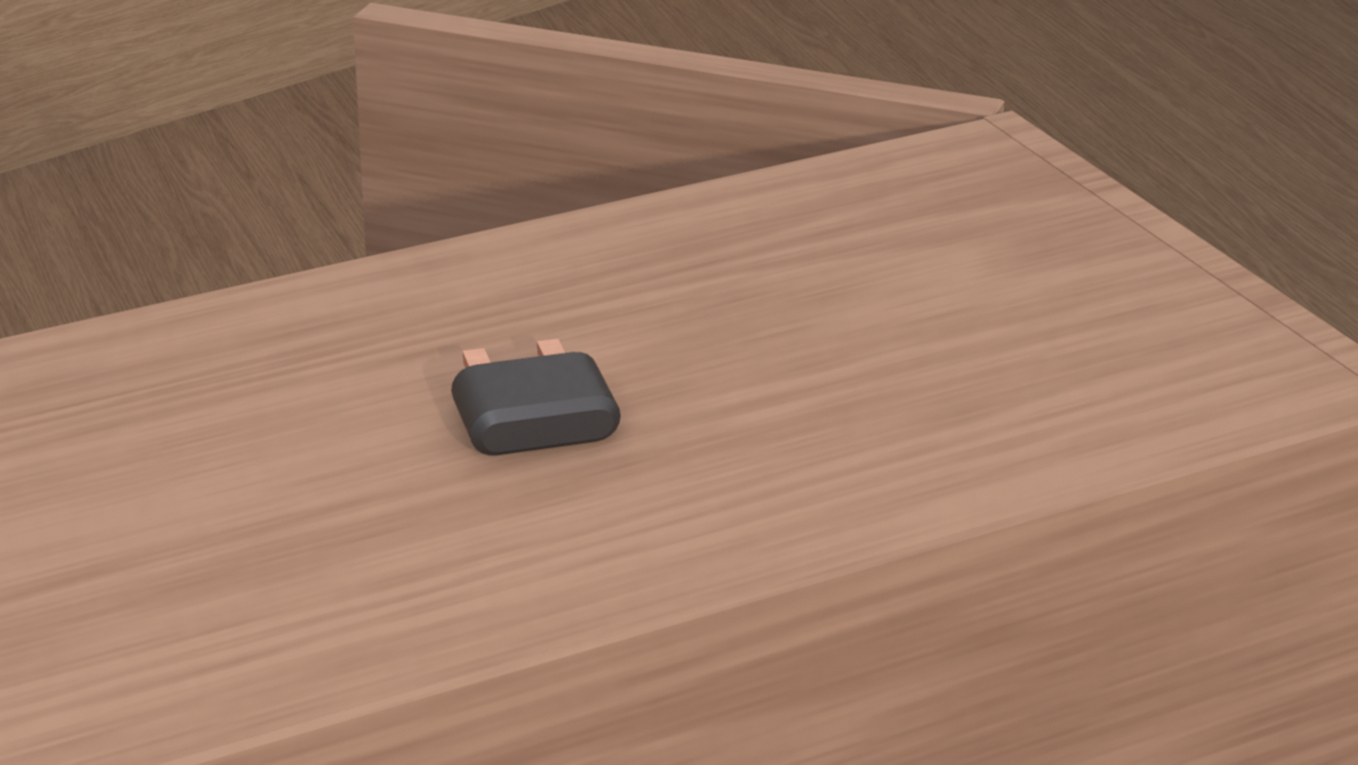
From where the picture was taken, pixel (1102,92) is about 4.2 m away.
Of pixel (322,731) and the plug at (533,401), the more remote from the camera is the plug at (533,401).
The segment joining pixel (134,303) and the plug at (533,401) has a length of 2.9 m.
Comparing pixel (299,0) with pixel (428,702), the nearer to the camera is pixel (428,702).
Measured from the camera, pixel (134,303) is 3.6 m away.
From the lens, pixel (1293,150) is about 4.0 m away.
Pixel (647,39) sits 4.4 m from the camera.
